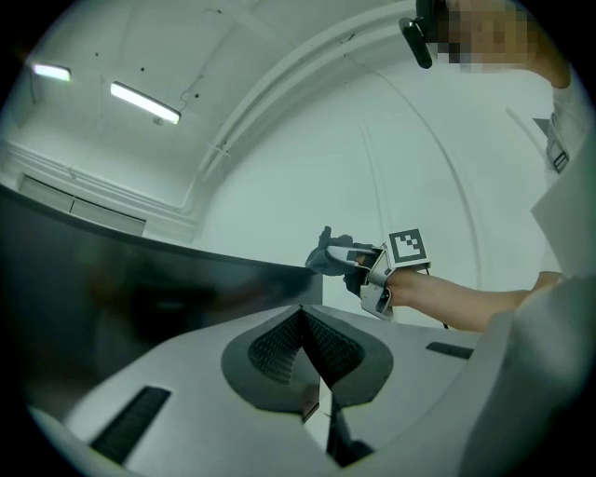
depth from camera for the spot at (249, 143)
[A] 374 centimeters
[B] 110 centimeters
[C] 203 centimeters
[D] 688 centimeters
C

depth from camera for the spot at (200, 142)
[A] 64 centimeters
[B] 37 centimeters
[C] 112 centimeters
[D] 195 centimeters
D

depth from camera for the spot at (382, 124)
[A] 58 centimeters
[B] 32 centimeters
A

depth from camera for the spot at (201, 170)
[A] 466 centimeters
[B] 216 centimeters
B

